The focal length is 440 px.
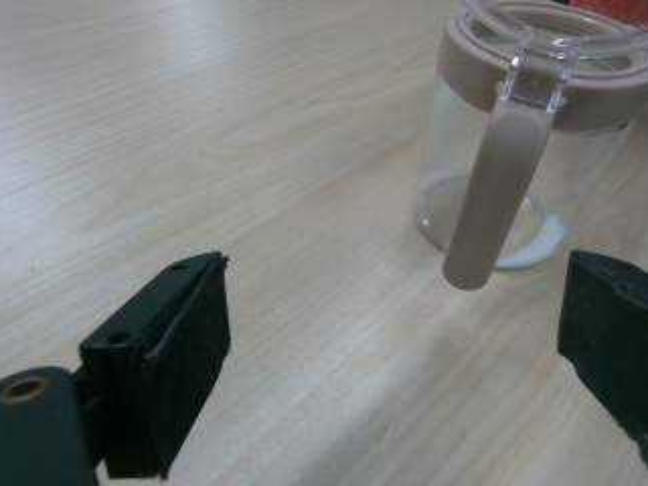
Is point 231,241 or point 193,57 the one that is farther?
point 193,57

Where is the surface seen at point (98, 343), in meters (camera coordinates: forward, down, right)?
(0.064, 0.014, -0.031)

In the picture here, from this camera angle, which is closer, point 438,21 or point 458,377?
point 458,377

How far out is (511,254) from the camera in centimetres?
19.0

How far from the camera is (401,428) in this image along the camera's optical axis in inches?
5.87

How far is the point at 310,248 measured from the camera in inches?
8.18

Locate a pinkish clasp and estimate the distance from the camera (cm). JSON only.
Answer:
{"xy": [493, 193], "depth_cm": 13.4}

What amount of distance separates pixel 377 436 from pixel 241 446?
0.147ft

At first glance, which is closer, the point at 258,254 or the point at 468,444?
the point at 468,444

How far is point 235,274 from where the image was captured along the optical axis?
19.6 centimetres

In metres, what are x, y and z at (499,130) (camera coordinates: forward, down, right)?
(0.125, -0.033, 0.052)

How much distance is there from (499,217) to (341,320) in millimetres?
76

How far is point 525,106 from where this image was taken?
0.12 m

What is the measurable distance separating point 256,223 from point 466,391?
12.2 cm

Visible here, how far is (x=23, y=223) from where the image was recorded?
214 mm

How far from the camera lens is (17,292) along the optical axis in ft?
0.61

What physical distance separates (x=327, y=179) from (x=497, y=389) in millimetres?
138

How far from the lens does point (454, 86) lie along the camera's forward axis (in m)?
0.16
